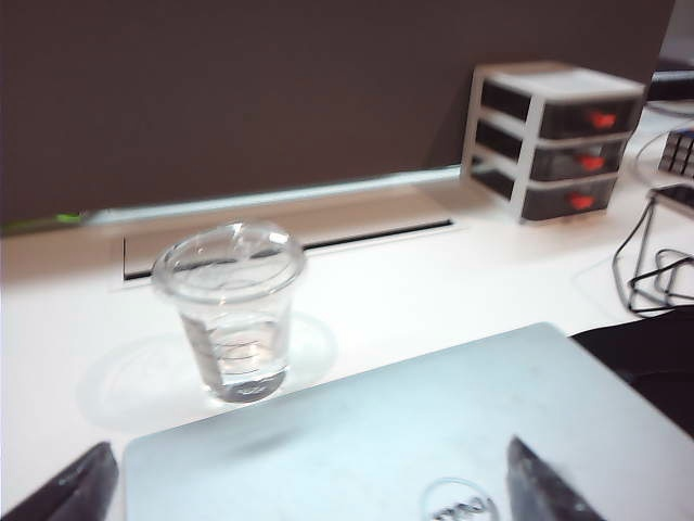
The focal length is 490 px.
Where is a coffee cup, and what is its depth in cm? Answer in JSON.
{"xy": [231, 309], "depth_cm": 28.8}
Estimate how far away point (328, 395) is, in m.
0.33
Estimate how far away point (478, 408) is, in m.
0.32
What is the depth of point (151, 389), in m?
0.36
